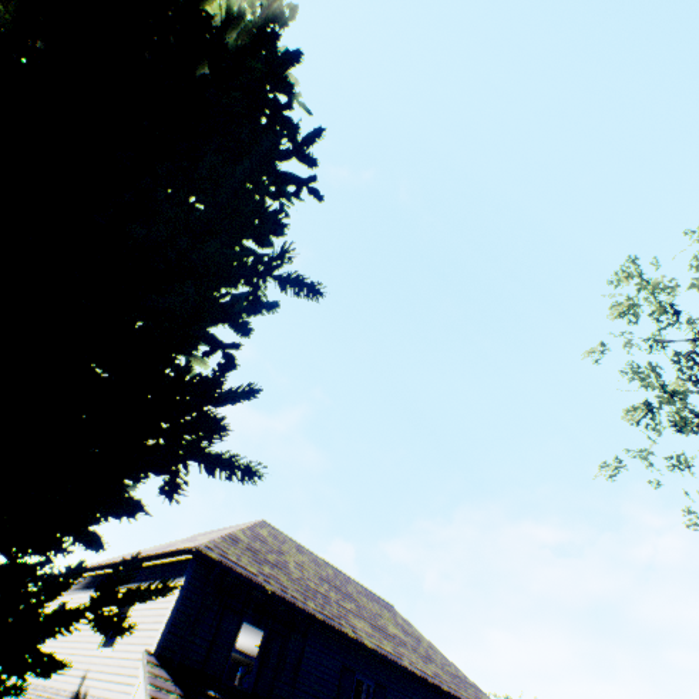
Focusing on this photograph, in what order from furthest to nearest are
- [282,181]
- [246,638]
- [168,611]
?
[246,638]
[168,611]
[282,181]

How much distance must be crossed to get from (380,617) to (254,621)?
31.6 feet

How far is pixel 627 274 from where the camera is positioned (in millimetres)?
18102

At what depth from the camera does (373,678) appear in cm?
1454

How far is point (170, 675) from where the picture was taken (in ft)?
31.5

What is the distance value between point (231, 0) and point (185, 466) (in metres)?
3.28

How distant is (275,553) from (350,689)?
16.7 feet

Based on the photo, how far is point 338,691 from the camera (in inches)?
521

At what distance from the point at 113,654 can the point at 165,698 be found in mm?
3007

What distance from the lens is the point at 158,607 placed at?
36.0 feet

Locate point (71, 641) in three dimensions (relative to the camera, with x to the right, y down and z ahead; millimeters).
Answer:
(-8404, 8854, 12731)

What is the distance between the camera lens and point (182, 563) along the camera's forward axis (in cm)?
1168

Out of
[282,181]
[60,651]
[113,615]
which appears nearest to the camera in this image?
[113,615]

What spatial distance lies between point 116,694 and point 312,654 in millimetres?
5625

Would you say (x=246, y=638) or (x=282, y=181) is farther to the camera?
(x=246, y=638)

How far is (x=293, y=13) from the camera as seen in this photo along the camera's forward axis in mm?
3102

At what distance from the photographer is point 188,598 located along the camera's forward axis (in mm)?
10962

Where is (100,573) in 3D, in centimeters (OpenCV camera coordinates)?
(-838, 755, 1438)

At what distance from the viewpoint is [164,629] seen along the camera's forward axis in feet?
33.5

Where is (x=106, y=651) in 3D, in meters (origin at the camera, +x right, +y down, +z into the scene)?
(-6.45, 8.01, 11.14)

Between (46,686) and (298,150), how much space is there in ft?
53.8

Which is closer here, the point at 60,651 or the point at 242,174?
the point at 242,174

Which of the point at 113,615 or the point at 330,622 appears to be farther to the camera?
the point at 330,622
